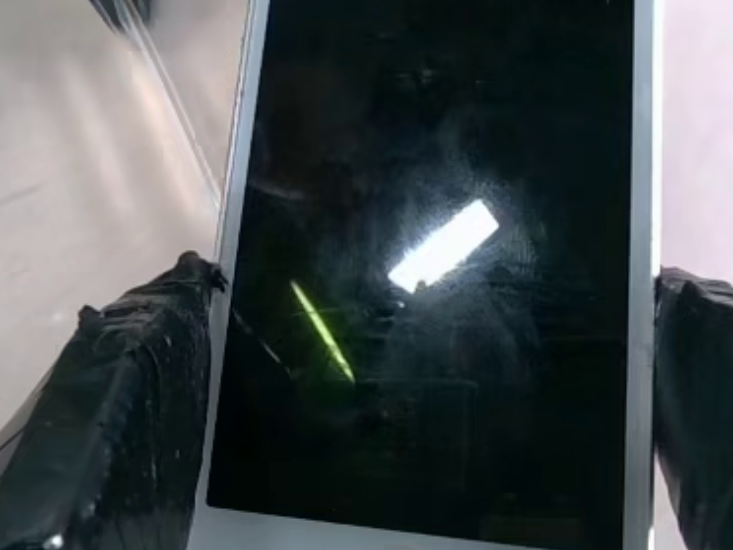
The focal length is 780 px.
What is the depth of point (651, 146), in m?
0.094
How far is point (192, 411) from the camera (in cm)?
8.9
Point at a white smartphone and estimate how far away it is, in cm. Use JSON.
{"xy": [424, 485], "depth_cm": 8.9}
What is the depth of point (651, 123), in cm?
9.5
